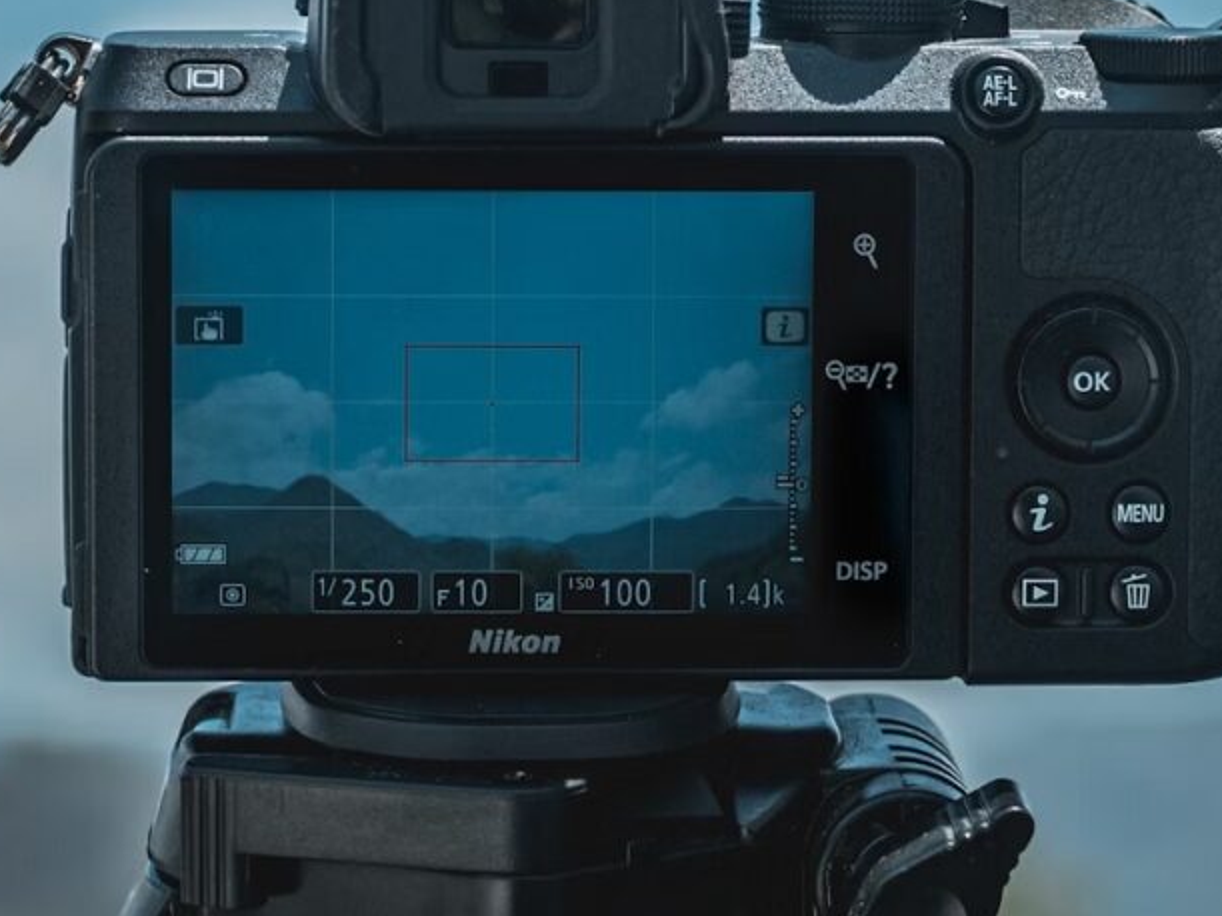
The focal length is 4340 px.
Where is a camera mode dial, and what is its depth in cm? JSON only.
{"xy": [873, 7], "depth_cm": 46.1}
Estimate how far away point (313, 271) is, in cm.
44.9
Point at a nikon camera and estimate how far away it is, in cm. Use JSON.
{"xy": [655, 303], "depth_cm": 45.0}
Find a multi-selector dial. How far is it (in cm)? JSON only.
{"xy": [1091, 381], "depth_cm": 45.8}
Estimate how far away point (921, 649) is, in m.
0.46
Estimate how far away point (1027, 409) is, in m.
0.46
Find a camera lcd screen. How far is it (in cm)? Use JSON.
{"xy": [523, 415], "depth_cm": 45.2}
